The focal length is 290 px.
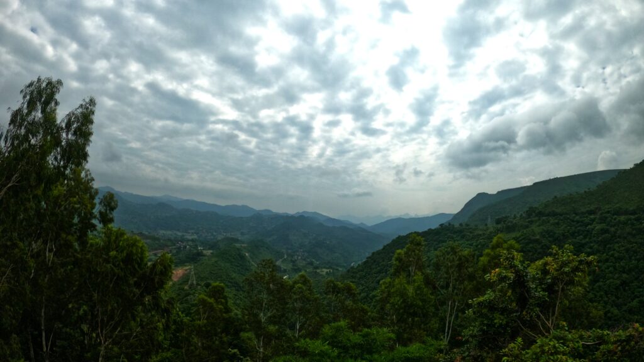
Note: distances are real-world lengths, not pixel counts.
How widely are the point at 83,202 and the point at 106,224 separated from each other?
2.36 m

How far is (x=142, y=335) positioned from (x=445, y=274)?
25.8 meters

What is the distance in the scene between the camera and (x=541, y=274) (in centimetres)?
1176

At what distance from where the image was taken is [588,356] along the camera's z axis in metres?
8.67

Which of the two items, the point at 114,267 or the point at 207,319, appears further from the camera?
the point at 207,319

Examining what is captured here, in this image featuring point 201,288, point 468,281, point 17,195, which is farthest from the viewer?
point 201,288

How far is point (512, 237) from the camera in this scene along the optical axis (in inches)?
2781

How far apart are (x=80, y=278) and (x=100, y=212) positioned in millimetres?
4519

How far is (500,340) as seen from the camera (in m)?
11.6

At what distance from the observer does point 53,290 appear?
14078 mm

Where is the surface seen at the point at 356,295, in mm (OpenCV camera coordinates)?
(4409, 14497, 36375)

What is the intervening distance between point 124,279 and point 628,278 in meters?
59.6

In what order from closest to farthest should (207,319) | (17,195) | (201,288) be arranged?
(17,195), (207,319), (201,288)

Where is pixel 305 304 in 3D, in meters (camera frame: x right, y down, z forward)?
(-1.89, 14.00, 32.62)

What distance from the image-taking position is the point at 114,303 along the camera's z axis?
45.9 feet

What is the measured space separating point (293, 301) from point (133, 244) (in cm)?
2122

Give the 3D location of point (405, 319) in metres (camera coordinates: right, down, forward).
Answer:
(8.33, 13.75, 28.56)

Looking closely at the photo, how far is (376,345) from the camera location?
607 inches

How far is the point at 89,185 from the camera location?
16.3 m

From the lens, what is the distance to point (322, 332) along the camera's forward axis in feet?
53.6

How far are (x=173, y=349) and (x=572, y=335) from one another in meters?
25.6

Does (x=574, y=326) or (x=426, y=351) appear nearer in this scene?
(x=426, y=351)

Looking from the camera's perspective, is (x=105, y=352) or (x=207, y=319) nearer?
(x=105, y=352)
